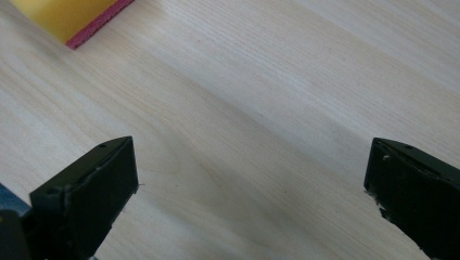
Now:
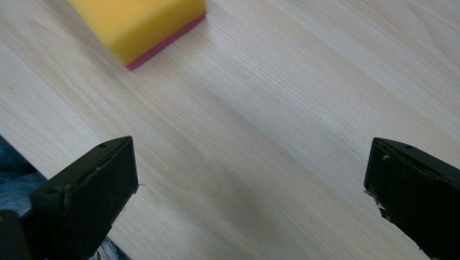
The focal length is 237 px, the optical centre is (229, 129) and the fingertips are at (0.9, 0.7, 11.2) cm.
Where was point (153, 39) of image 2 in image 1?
[90, 10]
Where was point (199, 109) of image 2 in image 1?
[153, 84]
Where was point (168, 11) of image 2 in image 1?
out of view
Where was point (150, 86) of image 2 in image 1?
[96, 63]
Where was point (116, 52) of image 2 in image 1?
[46, 26]
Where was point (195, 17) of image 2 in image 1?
out of view
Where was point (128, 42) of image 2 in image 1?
[58, 14]
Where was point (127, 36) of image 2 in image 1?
[53, 5]
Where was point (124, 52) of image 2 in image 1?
[57, 26]
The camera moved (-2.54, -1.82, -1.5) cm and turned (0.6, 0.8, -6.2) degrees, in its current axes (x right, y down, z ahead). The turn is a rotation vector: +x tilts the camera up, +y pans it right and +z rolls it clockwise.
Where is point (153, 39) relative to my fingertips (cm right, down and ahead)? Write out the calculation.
Same point in image 1: (90, 10)
Lens distortion: small
Without the rotation = (90, 10) rotated by (-0.6, -0.8, 6.2) degrees = (100, -2)
Shift in x = 100 - 153 = -53 px
Pixels from centre = 100 - 229 = -129 px
Depth = (focal length * move right - pixels from centre * move ahead) / shift = (237 * (-2.54) - (-129) * (-1.5)) / (-53) = (-601.98 - 193.5) / (-53) = -795.48 / (-53) = 15.0 cm
Right of the camera = (x - centre x) * depth / focal length = (153 - 229) * 15.0 / 237 = -4.8 cm
Down from the camera = (y - centre y) * depth / focal length = (39 - 129) * 15.0 / 237 = -5.7 cm
Offset = (right, down, depth) - fingertips = (-4.8, -5.7, 15.0) - (0.9, 0.7, 11.2) = (-5.7, -6.4, 3.8) cm
Between the fingers? no
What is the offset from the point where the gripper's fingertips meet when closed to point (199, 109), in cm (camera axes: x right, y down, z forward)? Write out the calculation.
Same point in image 1: (153, 84)
Lens distortion: small
Without the rotation = (153, 84) rotated by (-0.6, -0.8, 6.2) degrees = (155, 78)
Shift in x = 155 - 199 = -44 px
Pixels from centre = 155 - 229 = -74 px
Depth = (focal length * move right - pixels from centre * move ahead) / shift = (237 * (-2.54) - (-74) * (-1.5)) / (-44) = (-601.98 - 111) / (-44) = -712.98 / (-44) = 16.2 cm
Right of the camera = (x - centre x) * depth / focal length = (199 - 229) * 16.2 / 237 = -2.1 cm
Down from the camera = (y - centre y) * depth / focal length = (109 - 129) * 16.2 / 237 = -1.4 cm
Offset = (right, down, depth) - fingertips = (-2.1, -1.4, 16.2) - (0.9, 0.7, 11.2) = (-3.0, -2.1, 5.0) cm
Between the fingers? no
